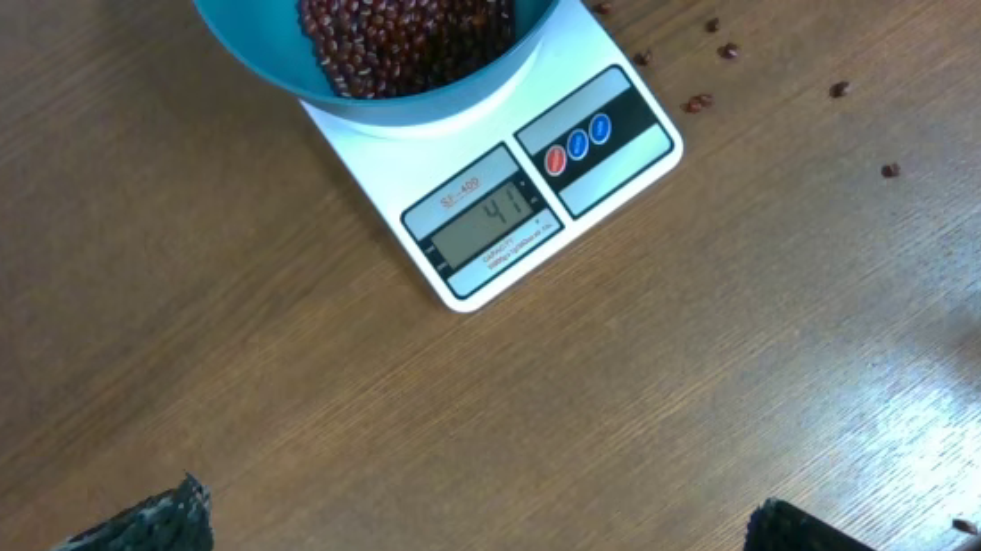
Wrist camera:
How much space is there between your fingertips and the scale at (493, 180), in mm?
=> 234 mm
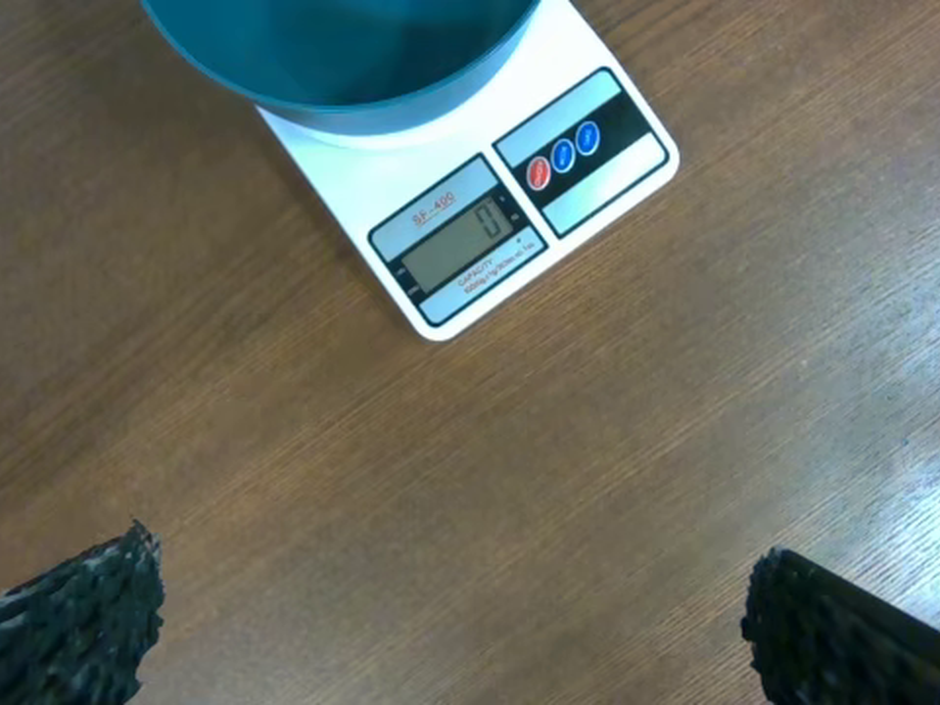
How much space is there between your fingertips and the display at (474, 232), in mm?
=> 225 mm
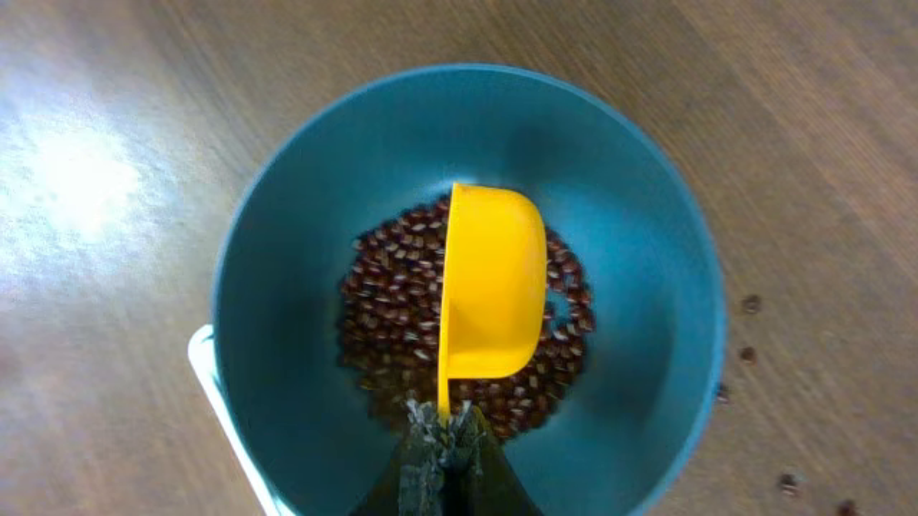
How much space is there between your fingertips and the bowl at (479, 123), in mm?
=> 128 mm
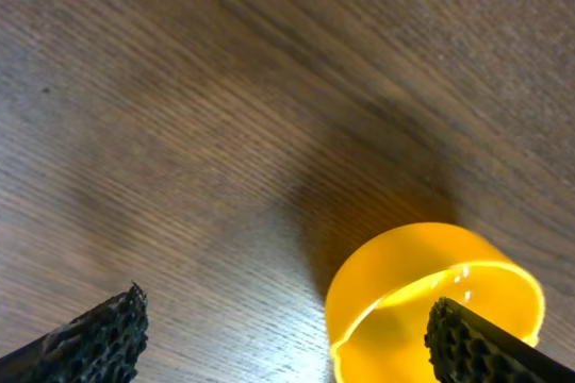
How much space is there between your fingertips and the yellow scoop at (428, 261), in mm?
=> 40 mm
